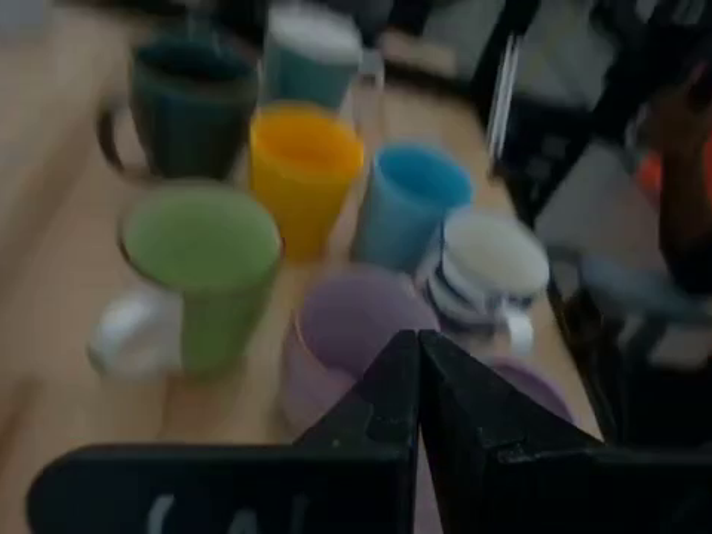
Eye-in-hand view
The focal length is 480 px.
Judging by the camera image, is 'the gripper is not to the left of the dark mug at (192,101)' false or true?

True

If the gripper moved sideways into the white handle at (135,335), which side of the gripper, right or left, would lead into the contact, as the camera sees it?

Left

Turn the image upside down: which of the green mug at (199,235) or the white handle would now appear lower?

The green mug

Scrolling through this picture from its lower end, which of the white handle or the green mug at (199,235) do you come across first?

The white handle

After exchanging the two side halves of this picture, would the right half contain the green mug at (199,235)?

Yes

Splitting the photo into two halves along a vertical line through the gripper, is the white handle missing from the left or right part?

Right

